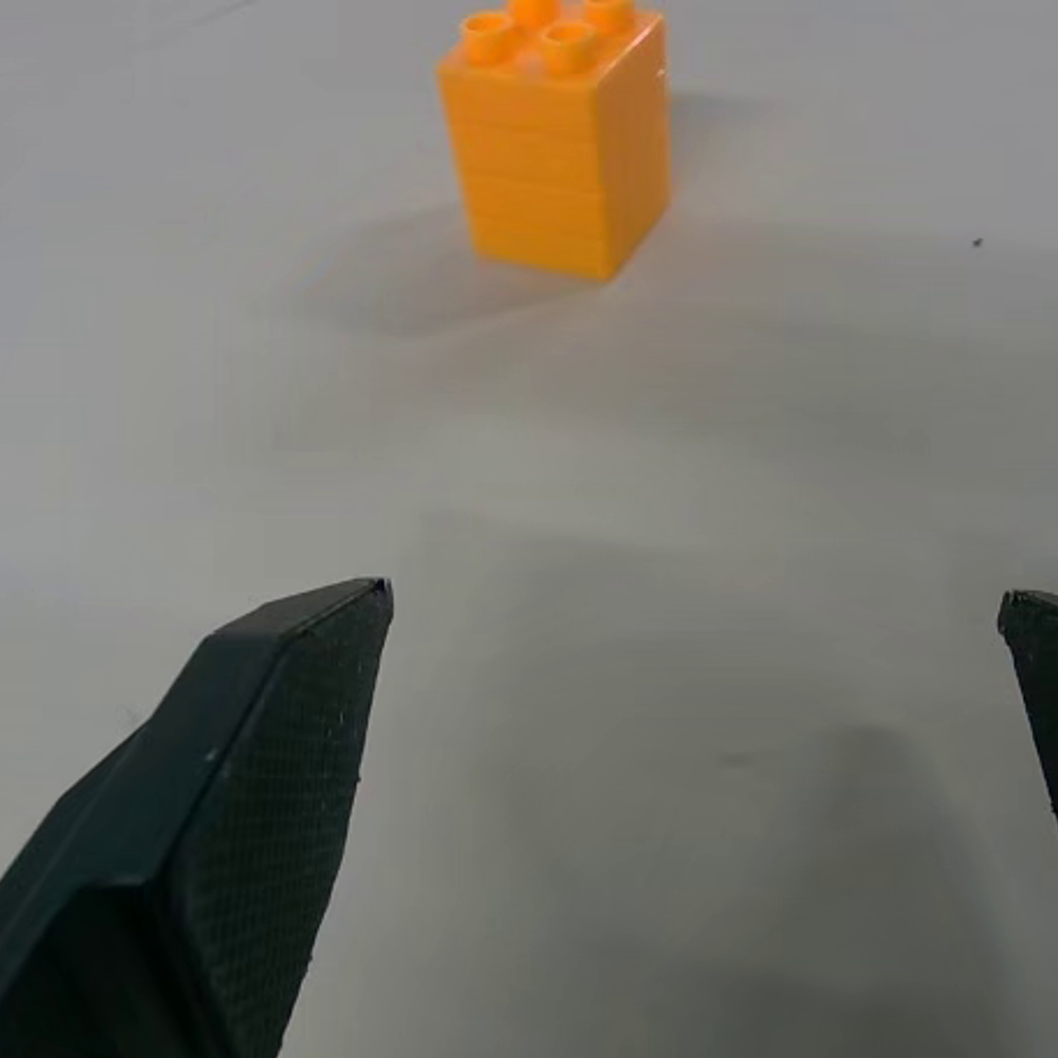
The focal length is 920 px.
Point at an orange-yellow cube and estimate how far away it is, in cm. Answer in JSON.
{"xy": [554, 135], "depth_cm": 16.4}
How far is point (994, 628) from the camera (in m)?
0.117
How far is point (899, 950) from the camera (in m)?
0.092
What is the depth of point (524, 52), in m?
0.165
